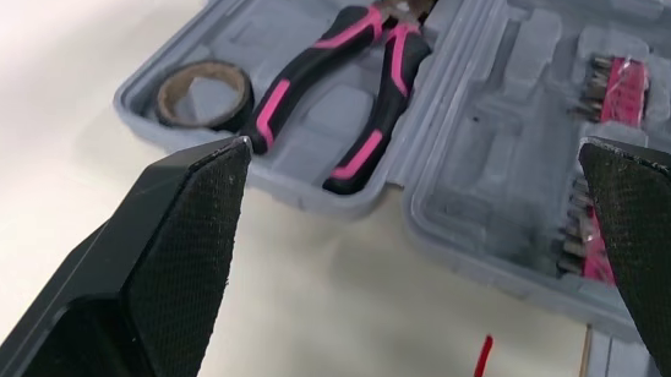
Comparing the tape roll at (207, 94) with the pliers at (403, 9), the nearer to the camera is the tape roll.
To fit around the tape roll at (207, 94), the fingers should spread 4 centimeters.
